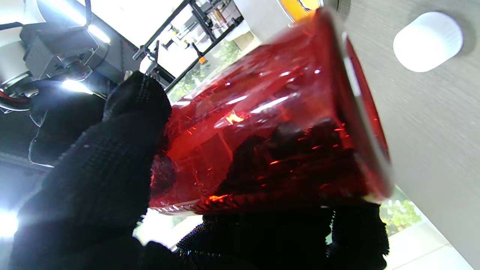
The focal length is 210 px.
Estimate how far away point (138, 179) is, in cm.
6.5
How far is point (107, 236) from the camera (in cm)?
5.6
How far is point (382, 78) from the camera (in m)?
0.209
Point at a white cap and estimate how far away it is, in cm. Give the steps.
Pixel: (427, 41)
Endpoints: (414, 19), (441, 63)
Size in the image = sqrt((441 - 414)^2 + (63 - 19)^2) = 52 px
True size: about 3.1 cm
Depth = focal length * true size / size in the image = 210 * 3.1 / 52 = 12.5 cm
